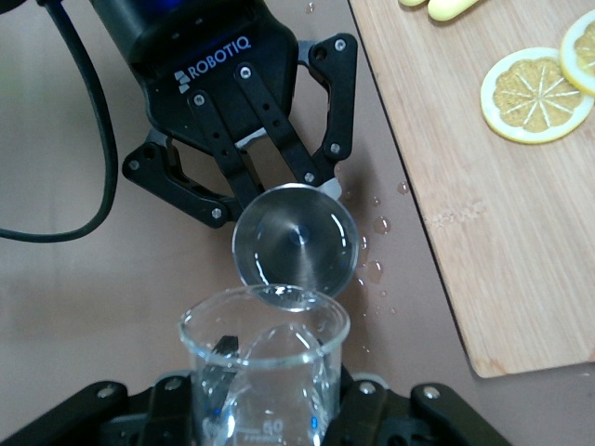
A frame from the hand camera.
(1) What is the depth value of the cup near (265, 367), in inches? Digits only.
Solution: 3.9
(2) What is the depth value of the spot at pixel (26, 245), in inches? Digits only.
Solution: 14.9
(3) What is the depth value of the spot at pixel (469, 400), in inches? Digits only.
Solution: 8.3
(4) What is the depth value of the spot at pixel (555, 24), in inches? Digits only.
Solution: 8.4
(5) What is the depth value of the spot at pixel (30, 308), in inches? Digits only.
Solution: 14.2
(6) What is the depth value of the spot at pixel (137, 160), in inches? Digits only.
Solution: 7.0
